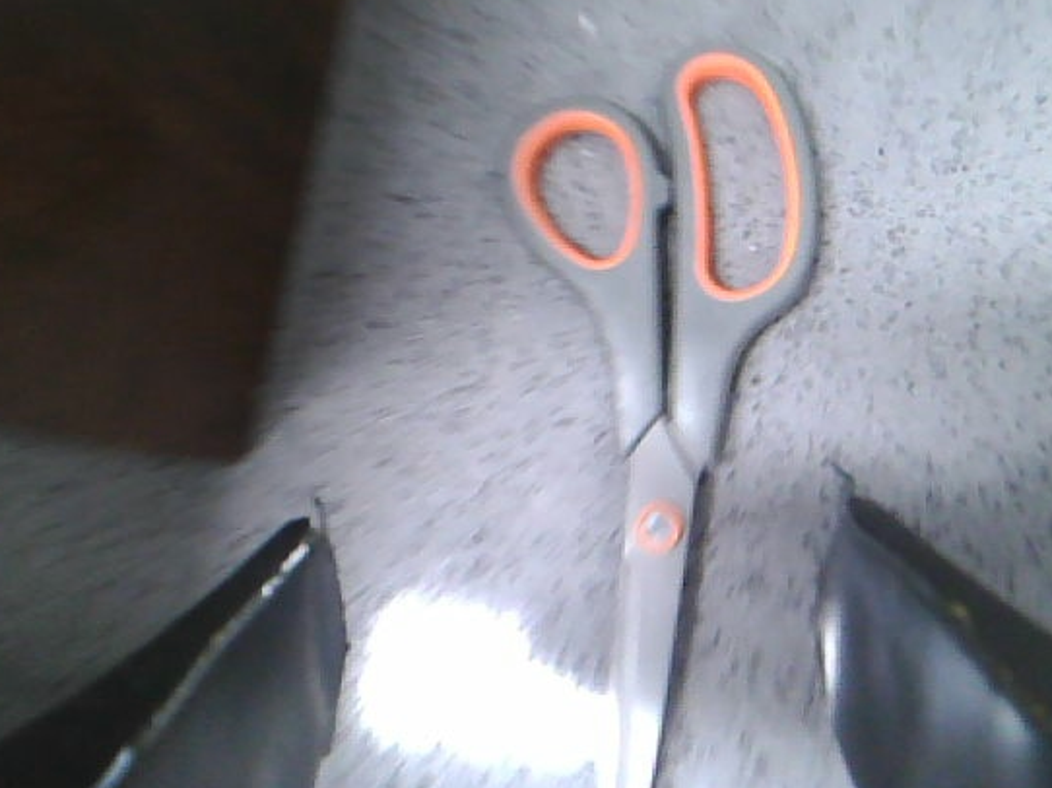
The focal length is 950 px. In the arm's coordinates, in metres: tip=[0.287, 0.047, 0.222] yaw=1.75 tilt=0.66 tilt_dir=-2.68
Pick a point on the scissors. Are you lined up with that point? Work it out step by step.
Scissors: at (670, 305)
Spot straight below the gripper: (676, 577)
Offset right in the picture ~ 0.003 m
Offset up in the picture ~ 0.066 m
Picture right, in the arm's axes = (cos(yaw), sin(yaw)) = (cos(1.75), sin(1.75)) = (-0.178, 0.984)
Picture up, in the arm's axes = (-sin(yaw), cos(yaw)) = (-0.984, -0.178)
Move = offset right * picture right + offset up * picture up = 0.003 * (-0.178, 0.984) + 0.066 * (-0.984, -0.178) = (-0.065, -0.009) m
New position = tip + move = (0.287, 0.047) + (-0.065, -0.009) = (0.222, 0.038) m
Length of the move = sqrt((-0.065)**2 + (-0.009)**2) = 0.066 m
Lined up (within 0.02 m)? 0.066 >= 0.02, so no
